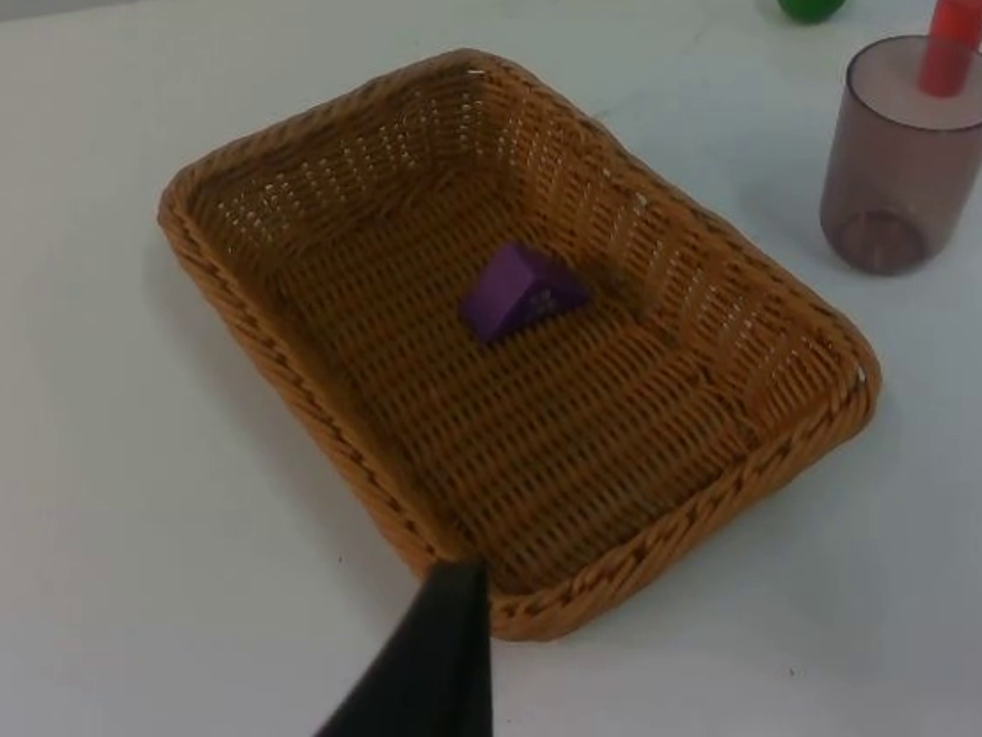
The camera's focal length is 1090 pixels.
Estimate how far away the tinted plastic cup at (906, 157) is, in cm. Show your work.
Real size ~ 6.6 cm
Edge pixels: (835, 135), (976, 179)
Apparent size = sqrt((976 - 835)**2 + (179 - 135)**2) = 148 px
Depth = focal length * real size / apparent size = 1090 * 6.6 / 148 = 48.6 cm
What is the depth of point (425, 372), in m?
0.52
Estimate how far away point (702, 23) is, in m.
0.70
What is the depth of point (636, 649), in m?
0.42
